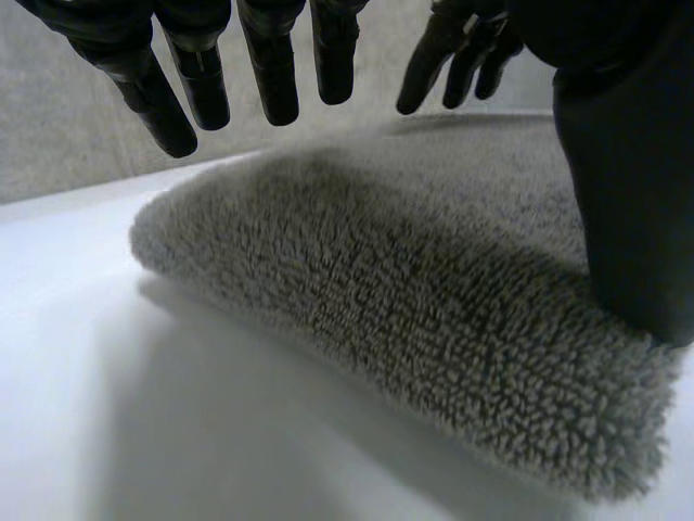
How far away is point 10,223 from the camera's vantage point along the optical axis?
44.6 cm

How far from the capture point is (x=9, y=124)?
0.51 meters

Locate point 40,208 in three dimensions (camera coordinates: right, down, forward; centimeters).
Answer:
(-35.6, -6.4, 48.8)

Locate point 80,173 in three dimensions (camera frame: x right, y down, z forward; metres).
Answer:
(-0.357, -0.122, 0.564)

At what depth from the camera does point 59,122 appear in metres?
0.54

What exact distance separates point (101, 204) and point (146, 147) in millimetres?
156

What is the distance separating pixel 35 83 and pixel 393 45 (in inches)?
22.25

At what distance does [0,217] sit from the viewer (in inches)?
18.48

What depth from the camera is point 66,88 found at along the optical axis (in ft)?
1.74

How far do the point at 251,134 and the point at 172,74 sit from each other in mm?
138

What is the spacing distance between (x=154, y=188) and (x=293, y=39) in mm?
337

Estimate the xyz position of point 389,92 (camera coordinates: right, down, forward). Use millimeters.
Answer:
(79, -325, 805)

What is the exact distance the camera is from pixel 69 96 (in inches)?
21.03

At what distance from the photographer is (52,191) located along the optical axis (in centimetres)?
55.1

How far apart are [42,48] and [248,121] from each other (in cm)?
26.8

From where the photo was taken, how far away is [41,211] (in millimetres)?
477

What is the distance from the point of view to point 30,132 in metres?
0.52
